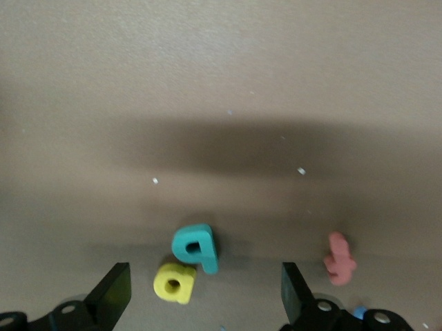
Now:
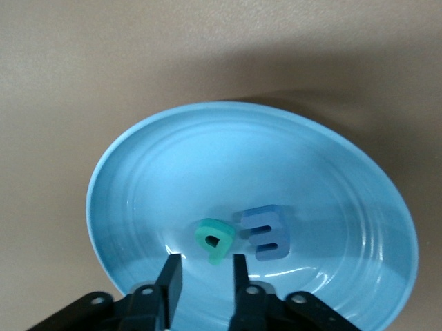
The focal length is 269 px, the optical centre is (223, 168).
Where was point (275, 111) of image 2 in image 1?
out of view
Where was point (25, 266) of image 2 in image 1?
out of view
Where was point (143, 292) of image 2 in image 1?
on the gripper
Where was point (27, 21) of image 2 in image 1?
out of view
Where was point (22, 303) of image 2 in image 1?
out of view
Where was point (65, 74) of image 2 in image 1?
out of view
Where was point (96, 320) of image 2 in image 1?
on the gripper
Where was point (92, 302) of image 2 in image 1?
on the gripper
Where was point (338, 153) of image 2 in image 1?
out of view
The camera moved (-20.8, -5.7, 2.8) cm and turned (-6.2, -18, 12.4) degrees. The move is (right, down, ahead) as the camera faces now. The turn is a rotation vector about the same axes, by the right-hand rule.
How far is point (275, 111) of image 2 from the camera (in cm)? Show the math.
In image 1: out of view, so can't triangulate
Depth ≈ 11.9 cm
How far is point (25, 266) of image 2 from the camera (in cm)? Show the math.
In image 1: out of view, so can't triangulate
Depth ≈ 26.0 cm
